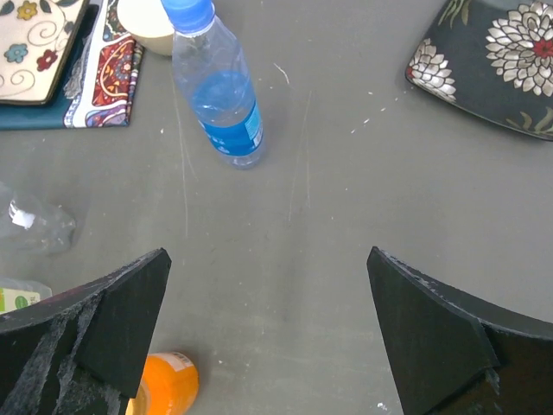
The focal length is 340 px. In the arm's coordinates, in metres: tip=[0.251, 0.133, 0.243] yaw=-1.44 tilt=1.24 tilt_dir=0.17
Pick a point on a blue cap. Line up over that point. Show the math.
Blue cap: pixel (191, 16)
Where the gripper would land: (293, 306)
Offset right in the image: about -0.055 m
Offset up in the image: about 0.165 m
Image right, in the arm's axes = (cos(yaw), sin(yaw)) = (cos(-1.44), sin(-1.44)) = (0.130, -0.991)
Image up, in the arm's axes = (-sin(yaw), cos(yaw)) = (0.991, 0.130)
Move = offset right * image right + offset up * image up = -0.055 * (0.130, -0.991) + 0.165 * (0.991, 0.130) = (0.156, 0.076) m
Goal = tip + move = (0.251, 0.133) + (0.156, 0.076) = (0.407, 0.209) m
Distance to move = sqrt(0.156^2 + 0.076^2) = 0.174 m
Lined up already (within 0.02 m)? 0.174 >= 0.02, so no
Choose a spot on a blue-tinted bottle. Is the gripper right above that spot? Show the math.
Blue-tinted bottle: pixel (210, 68)
Where the gripper would land: (293, 306)
Offset right in the image: about -0.054 m
Offset up in the image: about 0.160 m
Image right, in the arm's axes = (cos(yaw), sin(yaw)) = (cos(-1.44), sin(-1.44)) = (0.130, -0.991)
Image up, in the arm's axes = (-sin(yaw), cos(yaw)) = (0.991, 0.130)
Move = offset right * image right + offset up * image up = -0.054 * (0.130, -0.991) + 0.160 * (0.991, 0.130) = (0.152, 0.074) m
Goal = tip + move = (0.251, 0.133) + (0.152, 0.074) = (0.403, 0.207) m
Distance to move = sqrt(0.152^2 + 0.074^2) = 0.169 m
Lined up (within 0.02 m)? 0.169 >= 0.02, so no
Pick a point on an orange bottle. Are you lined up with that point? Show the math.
Orange bottle: pixel (169, 384)
Where the gripper would land: (293, 306)
Offset right in the image: about -0.102 m
Offset up in the image: about -0.070 m
Image right, in the arm's axes = (cos(yaw), sin(yaw)) = (cos(-1.44), sin(-1.44)) = (0.130, -0.991)
Image up, in the arm's axes = (-sin(yaw), cos(yaw)) = (0.991, 0.130)
Move = offset right * image right + offset up * image up = -0.102 * (0.130, -0.991) + (-0.070) * (0.991, 0.130) = (-0.083, 0.092) m
Goal = tip + move = (0.251, 0.133) + (-0.083, 0.092) = (0.168, 0.225) m
Distance to move = sqrt((-0.083)^2 + 0.092^2) = 0.124 m
Lined up (within 0.02 m)? 0.124 >= 0.02, so no
